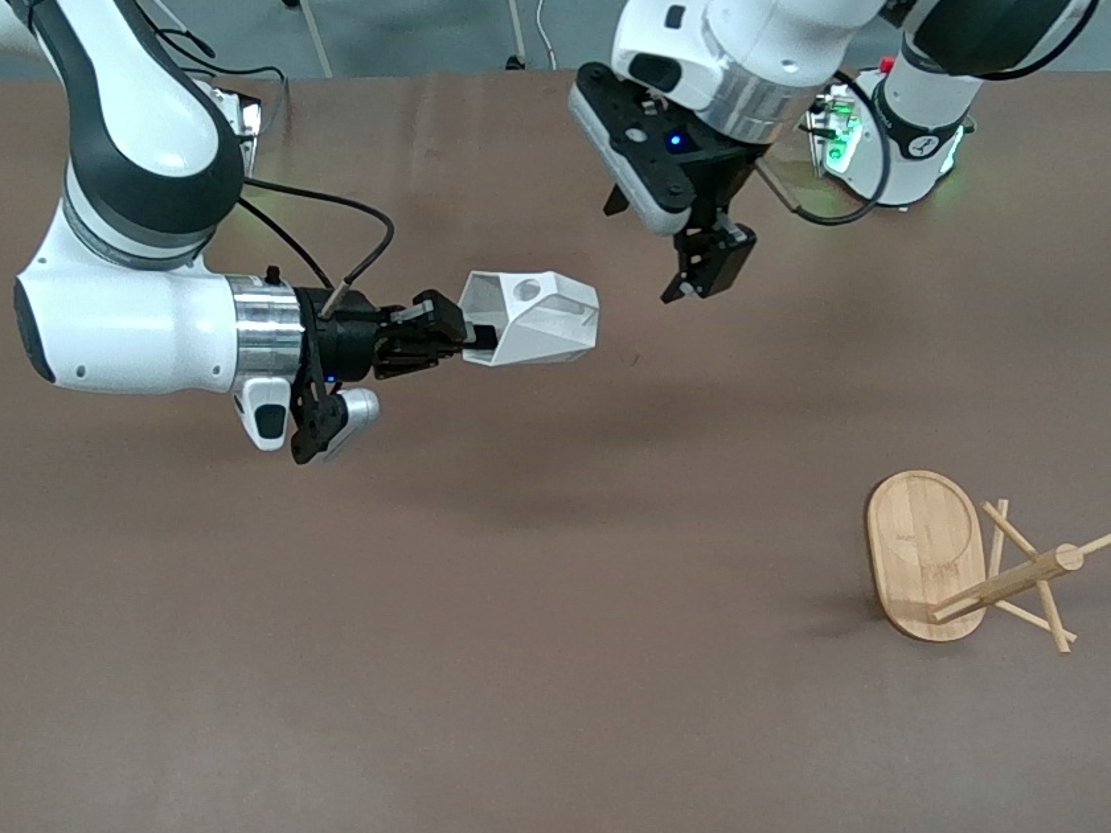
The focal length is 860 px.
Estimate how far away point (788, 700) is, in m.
1.034
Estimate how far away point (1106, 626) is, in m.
1.061
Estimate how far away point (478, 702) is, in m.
1.044
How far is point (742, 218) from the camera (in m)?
1.281
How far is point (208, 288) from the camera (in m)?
0.609
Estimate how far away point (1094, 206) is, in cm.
128.0
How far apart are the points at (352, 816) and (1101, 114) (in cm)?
149.1
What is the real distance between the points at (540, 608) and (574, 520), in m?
0.125
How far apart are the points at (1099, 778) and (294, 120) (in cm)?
142.4
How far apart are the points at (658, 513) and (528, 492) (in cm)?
17.2
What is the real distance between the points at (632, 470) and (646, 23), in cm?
67.9
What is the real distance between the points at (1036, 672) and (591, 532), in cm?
56.2
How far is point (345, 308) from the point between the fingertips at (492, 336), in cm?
15.6
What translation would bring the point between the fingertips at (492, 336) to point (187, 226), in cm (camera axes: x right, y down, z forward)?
-18.0, -3.1, -23.8
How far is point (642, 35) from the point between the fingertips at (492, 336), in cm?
30.8
